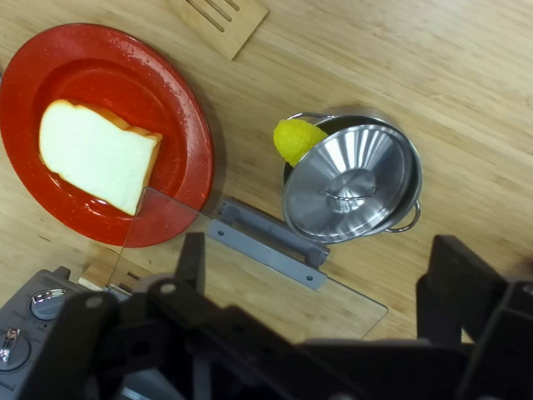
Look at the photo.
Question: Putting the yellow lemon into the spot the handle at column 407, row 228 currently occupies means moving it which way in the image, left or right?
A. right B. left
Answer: A

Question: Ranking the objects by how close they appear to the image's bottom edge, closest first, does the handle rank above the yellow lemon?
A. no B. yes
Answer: B

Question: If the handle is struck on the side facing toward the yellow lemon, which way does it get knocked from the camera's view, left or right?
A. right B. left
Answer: A

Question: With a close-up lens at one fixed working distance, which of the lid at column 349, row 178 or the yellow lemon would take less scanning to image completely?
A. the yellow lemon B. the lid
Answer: A

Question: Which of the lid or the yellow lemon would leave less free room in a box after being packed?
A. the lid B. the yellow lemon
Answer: A

